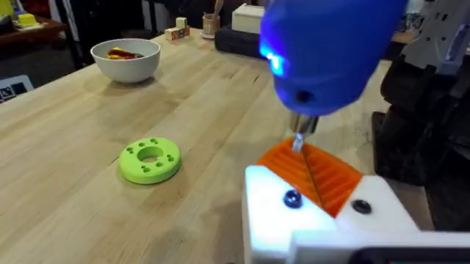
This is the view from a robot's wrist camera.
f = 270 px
Comparing the green disc near x=149, y=158 and the white bowl near x=126, y=70, the smaller distance from the camera belongs to the green disc.
Measured across, the green disc near x=149, y=158 comes to 3 inches.
